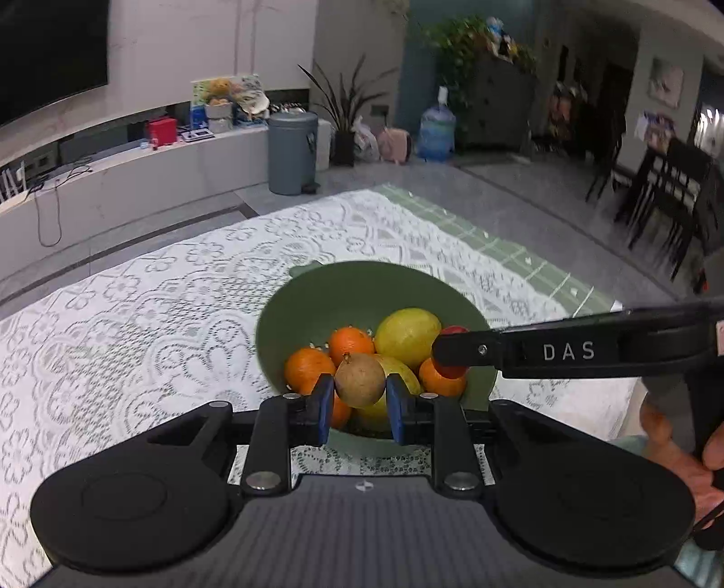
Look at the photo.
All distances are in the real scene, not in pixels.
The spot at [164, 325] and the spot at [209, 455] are 0.34 metres apart.
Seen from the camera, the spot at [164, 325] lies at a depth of 0.35 metres.
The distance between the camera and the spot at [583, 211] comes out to 2.14 metres.
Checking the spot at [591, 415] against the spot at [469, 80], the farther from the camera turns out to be the spot at [469, 80].
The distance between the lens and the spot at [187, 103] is 1.41 metres.
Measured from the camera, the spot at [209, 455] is 0.07 metres away.
